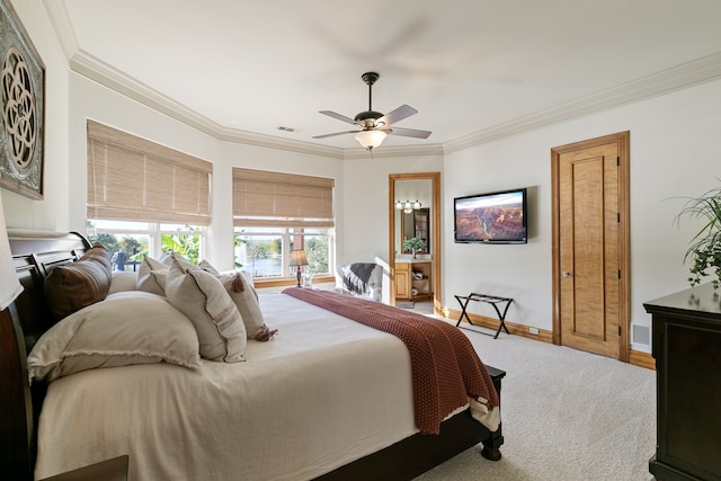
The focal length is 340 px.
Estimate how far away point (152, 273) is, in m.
1.826
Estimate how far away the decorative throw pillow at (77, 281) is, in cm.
130.4
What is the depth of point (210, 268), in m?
2.408
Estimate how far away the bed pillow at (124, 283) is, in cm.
185.8
